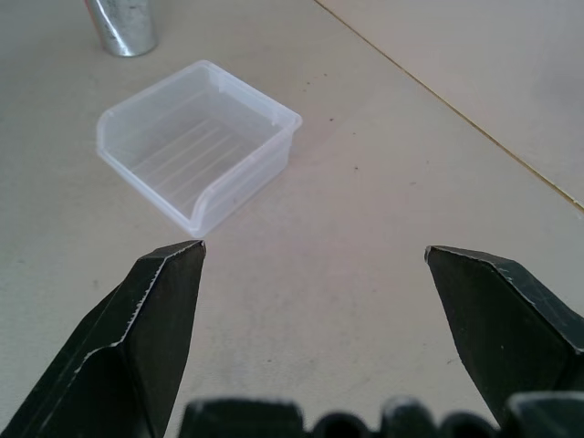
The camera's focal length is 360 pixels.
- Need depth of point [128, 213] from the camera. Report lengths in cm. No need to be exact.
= 25
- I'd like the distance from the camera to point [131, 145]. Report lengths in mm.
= 274
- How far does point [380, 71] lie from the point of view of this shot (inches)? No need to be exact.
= 14
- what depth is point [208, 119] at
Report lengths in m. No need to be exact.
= 0.31
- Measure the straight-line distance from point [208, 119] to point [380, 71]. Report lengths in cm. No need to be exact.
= 18
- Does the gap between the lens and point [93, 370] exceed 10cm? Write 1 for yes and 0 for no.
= 0
